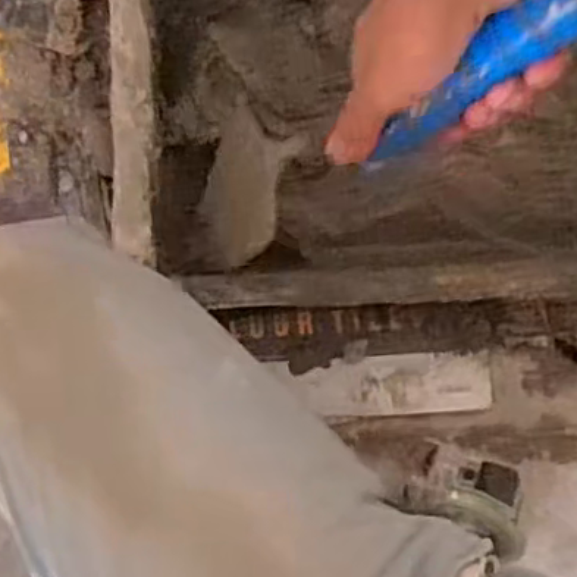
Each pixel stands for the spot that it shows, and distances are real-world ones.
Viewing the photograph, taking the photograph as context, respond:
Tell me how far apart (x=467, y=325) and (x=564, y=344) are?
77 millimetres

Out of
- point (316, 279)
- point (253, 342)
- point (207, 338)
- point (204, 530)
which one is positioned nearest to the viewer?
point (204, 530)

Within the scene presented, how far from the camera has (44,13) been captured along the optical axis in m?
0.652

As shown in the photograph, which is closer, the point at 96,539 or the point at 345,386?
the point at 96,539

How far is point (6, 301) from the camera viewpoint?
461mm

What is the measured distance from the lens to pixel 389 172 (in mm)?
624

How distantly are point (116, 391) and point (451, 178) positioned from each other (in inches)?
12.51

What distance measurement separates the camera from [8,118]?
0.668m

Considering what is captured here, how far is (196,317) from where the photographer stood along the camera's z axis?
0.505 meters

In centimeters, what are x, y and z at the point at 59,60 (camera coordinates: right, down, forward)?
(-18.1, -18.0, 65.7)

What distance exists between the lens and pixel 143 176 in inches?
20.75

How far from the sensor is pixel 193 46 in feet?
1.975

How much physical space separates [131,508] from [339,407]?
0.294 m

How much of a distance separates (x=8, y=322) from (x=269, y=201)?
0.519 ft

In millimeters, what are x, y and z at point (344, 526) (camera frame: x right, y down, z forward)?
(26, 115, 428)

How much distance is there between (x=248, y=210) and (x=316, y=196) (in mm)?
128

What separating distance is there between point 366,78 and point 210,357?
0.173 metres

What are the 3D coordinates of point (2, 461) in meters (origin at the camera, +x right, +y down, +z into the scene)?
(-0.155, 0.094, 0.451)

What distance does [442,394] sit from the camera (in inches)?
27.47

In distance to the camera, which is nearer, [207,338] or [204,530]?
[204,530]

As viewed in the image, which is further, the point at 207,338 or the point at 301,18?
the point at 301,18

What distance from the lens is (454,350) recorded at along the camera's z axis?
695 millimetres

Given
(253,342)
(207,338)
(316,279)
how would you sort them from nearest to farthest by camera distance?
1. (207,338)
2. (316,279)
3. (253,342)
